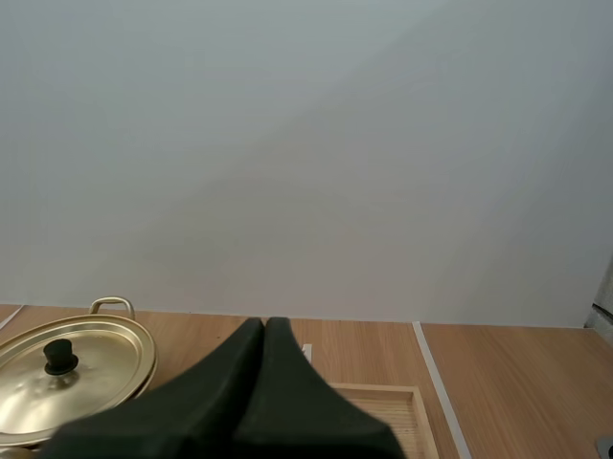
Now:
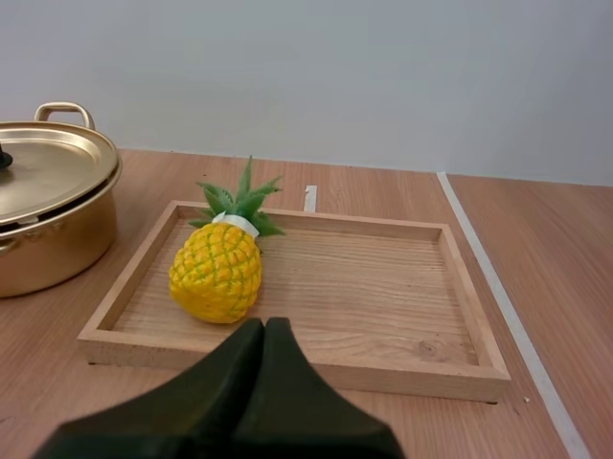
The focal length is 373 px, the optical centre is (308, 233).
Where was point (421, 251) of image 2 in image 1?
[398, 413]
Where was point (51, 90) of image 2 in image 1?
[96, 269]
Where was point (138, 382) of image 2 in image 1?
out of view
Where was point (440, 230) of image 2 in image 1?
[411, 393]
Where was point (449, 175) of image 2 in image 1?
[423, 324]
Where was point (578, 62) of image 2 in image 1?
[509, 240]
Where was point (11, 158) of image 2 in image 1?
[77, 359]
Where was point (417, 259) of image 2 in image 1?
[394, 421]
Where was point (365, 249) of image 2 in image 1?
hidden
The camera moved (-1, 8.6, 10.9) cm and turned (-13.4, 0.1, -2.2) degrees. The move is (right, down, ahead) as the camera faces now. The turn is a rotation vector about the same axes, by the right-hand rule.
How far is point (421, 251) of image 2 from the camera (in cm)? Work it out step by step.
Same point in image 1: (398, 413)
Lens distortion: small
Corrected for the turn = (398, 413) rotated by (13.4, -0.1, 2.2) degrees = (385, 318)
Disparity in y = 318 − 251 = 67 px
Pixels from centre = 318 − 233 = 85 px
Depth = (focal length × move down − pixels from centre × move ahead) ÷ disparity = (373 × 8.6 − 85 × 10.9) ÷ 67 = (3207.8 − 926.5) ÷ 67 = 2281.3 ÷ 67 = 34.0 cm
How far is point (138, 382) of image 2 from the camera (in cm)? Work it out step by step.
Same point in image 1: out of view, so can't triangulate
Depth ≈ 22.7 cm
